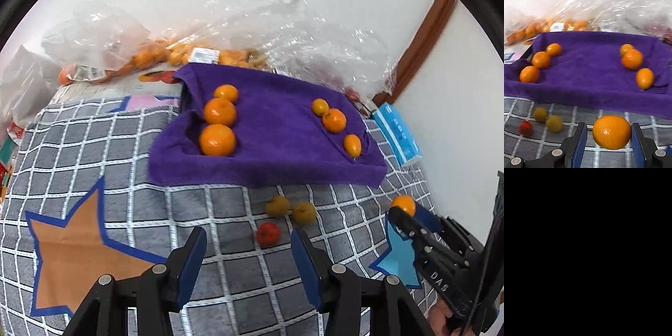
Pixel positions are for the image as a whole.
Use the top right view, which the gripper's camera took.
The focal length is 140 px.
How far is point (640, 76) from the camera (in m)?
0.246
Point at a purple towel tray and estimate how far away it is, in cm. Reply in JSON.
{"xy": [588, 95], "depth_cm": 21.1}
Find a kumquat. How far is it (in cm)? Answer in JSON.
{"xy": [645, 78], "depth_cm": 24.2}
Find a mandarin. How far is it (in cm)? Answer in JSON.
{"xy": [612, 132], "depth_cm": 10.5}
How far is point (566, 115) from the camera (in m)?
0.216
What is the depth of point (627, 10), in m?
0.313
